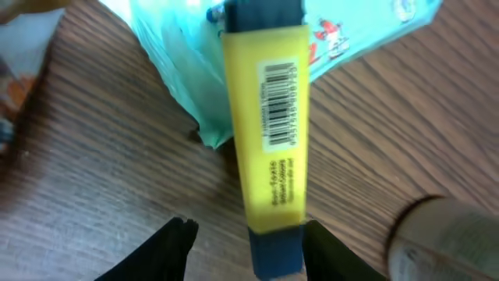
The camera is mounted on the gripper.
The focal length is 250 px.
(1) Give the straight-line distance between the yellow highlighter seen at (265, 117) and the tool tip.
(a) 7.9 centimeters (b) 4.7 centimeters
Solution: (b) 4.7 centimeters
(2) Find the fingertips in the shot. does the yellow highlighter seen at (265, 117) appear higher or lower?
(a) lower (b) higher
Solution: (b) higher
